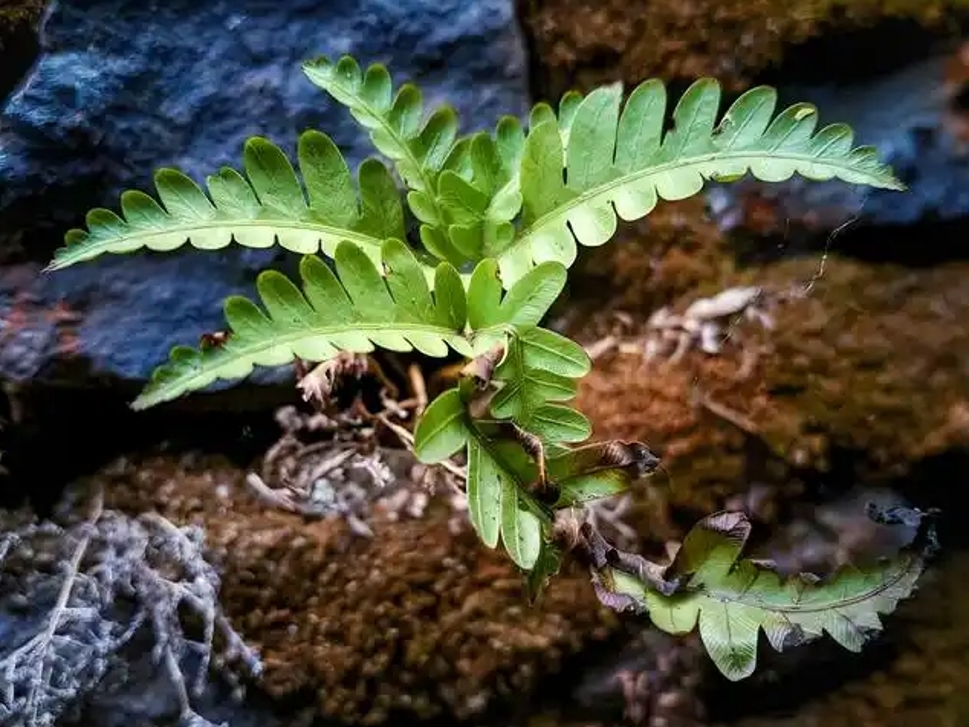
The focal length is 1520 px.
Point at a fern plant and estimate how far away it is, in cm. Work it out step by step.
Location: (502, 307)
Opposite edges: (251, 142), (911, 582)
Span in pixels = √((911 − 251)² + (582 − 142)²) = 793 px
True span ≈ 17.0 cm
Distance = focal length × true span / span in pixels = 1520 × 17.0 / 793 = 32.6 cm
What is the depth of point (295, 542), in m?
0.357
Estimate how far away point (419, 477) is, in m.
0.370
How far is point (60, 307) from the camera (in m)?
0.360
